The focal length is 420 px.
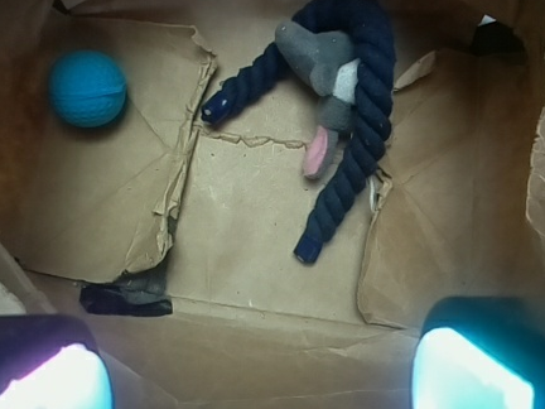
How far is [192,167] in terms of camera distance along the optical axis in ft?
0.757

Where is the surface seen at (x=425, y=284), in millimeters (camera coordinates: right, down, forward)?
(80, 42, 222)

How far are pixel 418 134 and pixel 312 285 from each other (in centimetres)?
9.9

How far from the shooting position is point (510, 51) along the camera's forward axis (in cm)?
21.0

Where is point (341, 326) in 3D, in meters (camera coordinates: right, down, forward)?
(0.036, 0.064, 0.223)

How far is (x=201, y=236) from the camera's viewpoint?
22.8 centimetres

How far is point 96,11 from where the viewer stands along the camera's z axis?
0.228m

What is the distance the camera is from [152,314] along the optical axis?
0.219 meters

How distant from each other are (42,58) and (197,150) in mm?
103

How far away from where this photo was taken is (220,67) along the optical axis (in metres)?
0.234

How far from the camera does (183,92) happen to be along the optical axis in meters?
0.231

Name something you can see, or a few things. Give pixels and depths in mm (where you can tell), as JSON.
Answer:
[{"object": "brown paper bag", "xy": [270, 263], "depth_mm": 228}, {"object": "blue rope", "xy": [369, 130]}, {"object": "round teal ball", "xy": [87, 87], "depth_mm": 199}]

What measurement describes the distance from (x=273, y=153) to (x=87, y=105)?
101 mm

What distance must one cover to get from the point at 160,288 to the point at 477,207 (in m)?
0.175

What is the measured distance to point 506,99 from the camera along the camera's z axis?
21.6 centimetres
